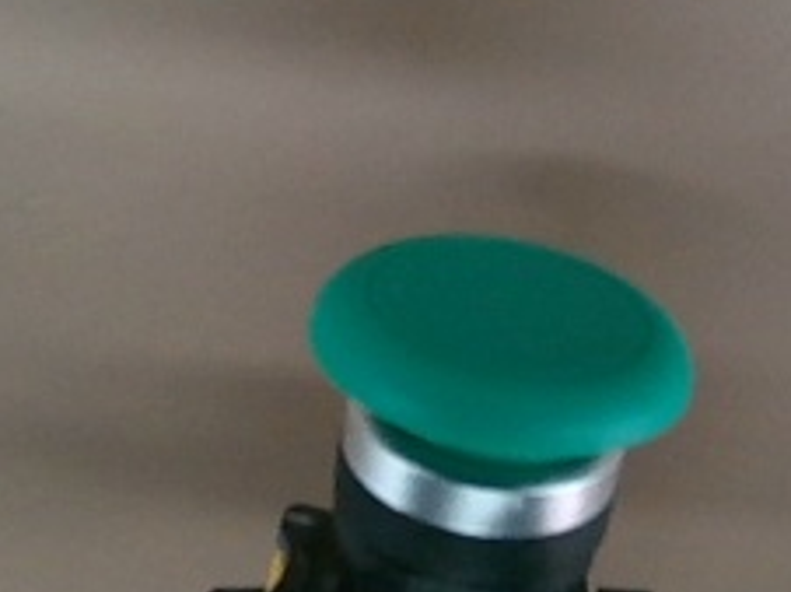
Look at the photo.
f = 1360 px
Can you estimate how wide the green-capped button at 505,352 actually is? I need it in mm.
36 mm
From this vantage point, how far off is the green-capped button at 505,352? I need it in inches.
5.2 in
